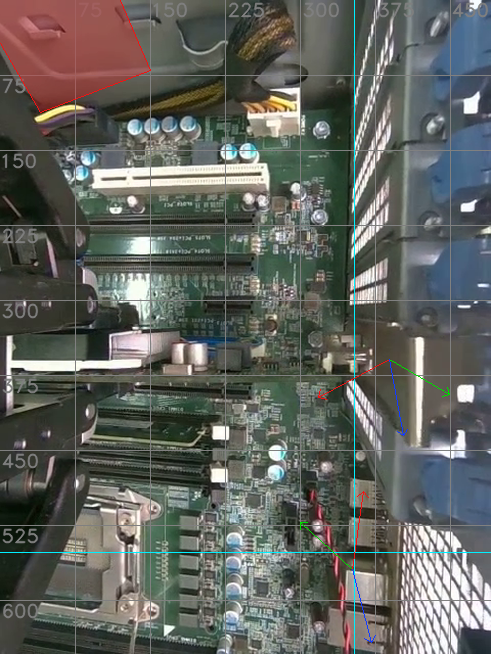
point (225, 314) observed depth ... 0.200 m
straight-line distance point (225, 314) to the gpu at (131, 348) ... 0.078 m
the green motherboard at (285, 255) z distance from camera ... 0.197 m
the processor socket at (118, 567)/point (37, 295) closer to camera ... point (37, 295)
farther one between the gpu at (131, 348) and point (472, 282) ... the gpu at (131, 348)
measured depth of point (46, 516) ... 0.090 m
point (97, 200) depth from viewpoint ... 0.210 m
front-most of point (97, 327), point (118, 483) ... point (97, 327)
